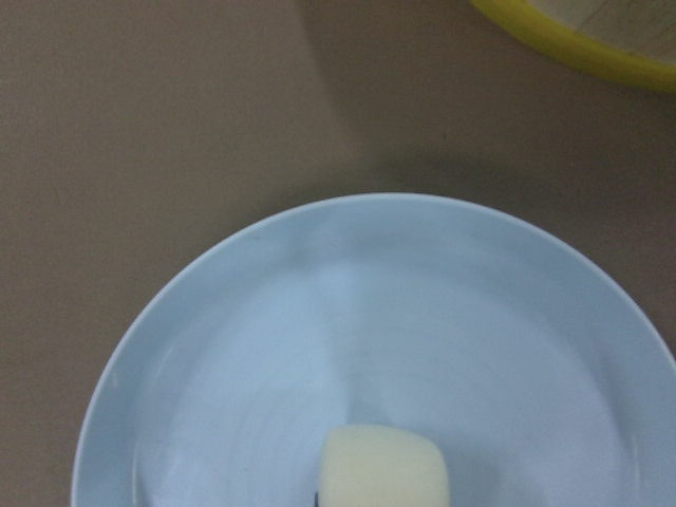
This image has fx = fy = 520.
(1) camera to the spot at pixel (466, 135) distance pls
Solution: 188 mm.
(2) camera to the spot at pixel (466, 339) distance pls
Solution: 180 mm.
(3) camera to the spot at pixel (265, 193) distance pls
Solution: 187 mm.
